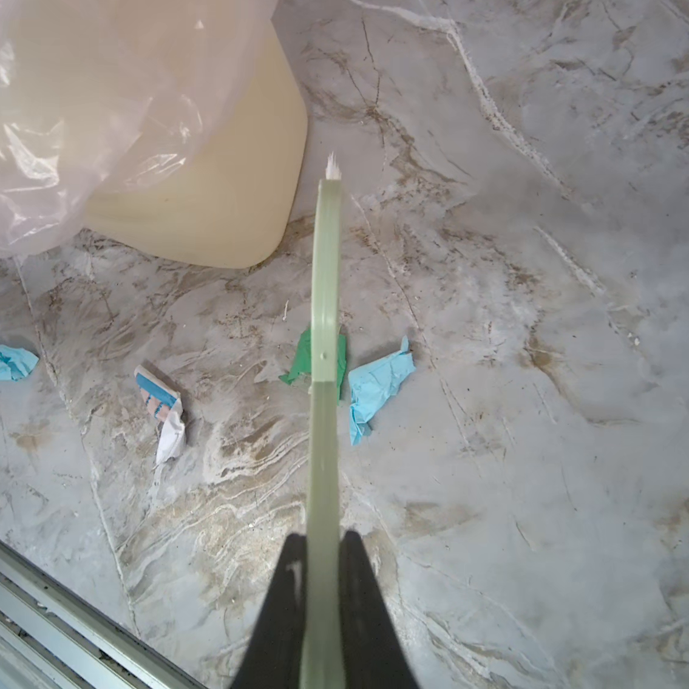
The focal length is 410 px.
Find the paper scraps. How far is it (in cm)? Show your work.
Pixel: (379, 383)
Edge pixels: (351, 370), (389, 398)
Size in pixels = √((389 − 351)² + (398 − 370)²) = 47 px
Real size ≈ 3.7 cm
Distance = focal length × real size / size in pixels = 410 × 3.7 / 47 = 32.3 cm
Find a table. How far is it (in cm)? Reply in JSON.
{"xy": [632, 401], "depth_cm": 28.9}
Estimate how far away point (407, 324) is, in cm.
34.6
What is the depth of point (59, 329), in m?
0.47
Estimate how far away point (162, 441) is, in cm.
38.4
